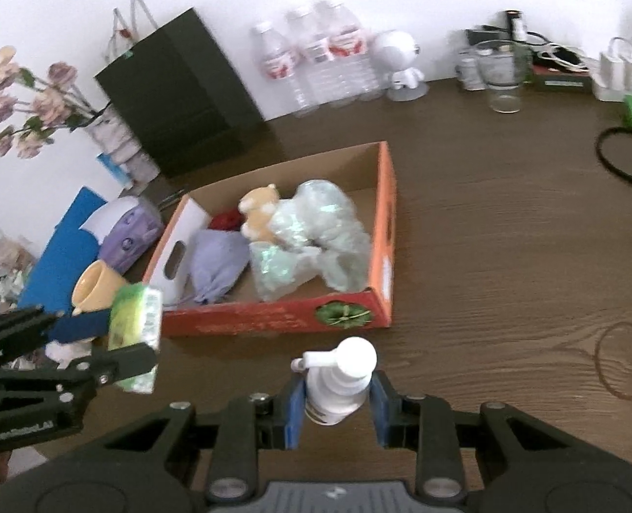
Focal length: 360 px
Q1. distance from camera to the purple tissue roll located at 127,236?
a. 10.4 inches
b. 24.4 inches
c. 37.3 inches
d. 16.0 inches
A1. b

Q2. Depth estimate for the black bag located at 181,88, please.
a. 37.5 inches
b. 24.5 inches
A2. b

Q3. Let me know the depth of the point at 562,30.
a. 18.7 inches
b. 8.6 inches
A3. a

Q4. please estimate depth for the box located at 387,217
a. 15.3 inches
b. 8.3 inches
c. 28.0 inches
d. 51.4 inches
A4. a

Q5. What's the camera depth reading for the white pump bottle located at 338,382?
a. 2.8 inches
b. 1.7 inches
c. 1.0 inches
d. 4.9 inches
A5. d

Q6. How far would I have to move to get from the point at 313,103 to the white pump bottle located at 338,382 in a straight line?
a. 17.3 inches
b. 28.0 inches
A6. b

Q7. How far is the blue folder located at 64,250 from me, looking through this camera?
a. 49.3 inches
b. 23.3 inches
A7. b

